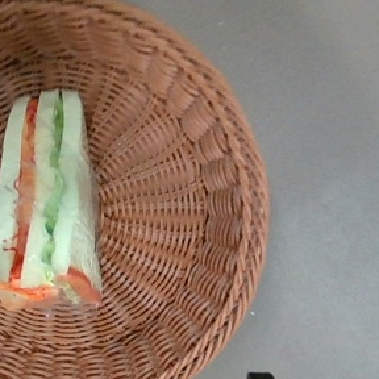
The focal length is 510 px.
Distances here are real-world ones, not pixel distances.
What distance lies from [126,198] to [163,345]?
4.29 inches

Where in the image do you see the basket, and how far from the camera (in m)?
(174, 105), 0.352 m

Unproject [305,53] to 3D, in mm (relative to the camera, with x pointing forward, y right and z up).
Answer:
(368, 80, 94)

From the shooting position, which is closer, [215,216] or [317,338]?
[215,216]

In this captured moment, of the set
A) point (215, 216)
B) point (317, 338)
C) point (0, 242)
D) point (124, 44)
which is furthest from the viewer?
point (317, 338)

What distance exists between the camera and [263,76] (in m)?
0.370

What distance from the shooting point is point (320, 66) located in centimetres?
37.0

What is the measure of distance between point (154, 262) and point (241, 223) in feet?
0.259

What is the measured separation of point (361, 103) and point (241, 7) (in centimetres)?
10.7

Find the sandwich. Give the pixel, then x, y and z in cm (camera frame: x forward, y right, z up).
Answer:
(45, 203), at (28.1, -8.1, -0.8)

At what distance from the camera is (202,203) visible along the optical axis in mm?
369

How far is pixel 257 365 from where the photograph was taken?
1.309 ft

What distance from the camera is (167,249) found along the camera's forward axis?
37.3cm

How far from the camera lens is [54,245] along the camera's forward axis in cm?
26.6

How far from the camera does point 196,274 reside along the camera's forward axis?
0.370 meters

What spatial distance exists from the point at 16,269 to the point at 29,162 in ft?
0.243

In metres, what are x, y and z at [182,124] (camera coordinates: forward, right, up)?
(0.359, -0.006, 0.045)

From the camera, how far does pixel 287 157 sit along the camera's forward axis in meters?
0.378
